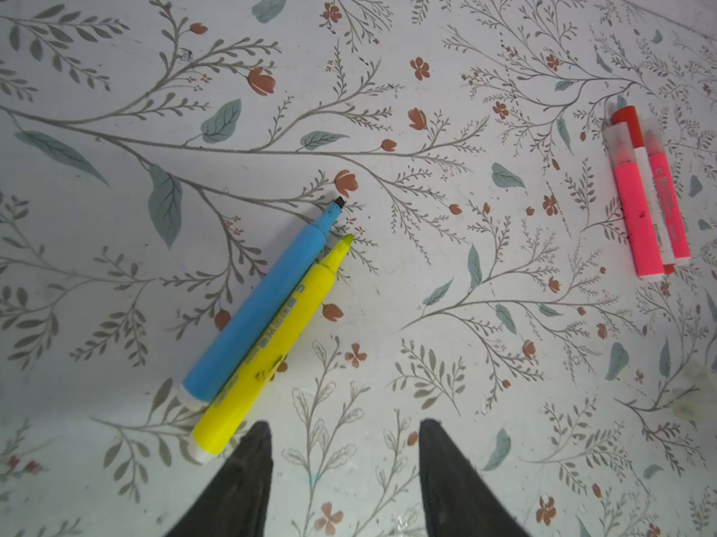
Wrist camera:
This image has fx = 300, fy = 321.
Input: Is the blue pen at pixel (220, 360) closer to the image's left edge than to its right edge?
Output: yes
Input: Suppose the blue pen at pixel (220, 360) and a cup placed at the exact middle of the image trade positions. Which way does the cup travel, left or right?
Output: left
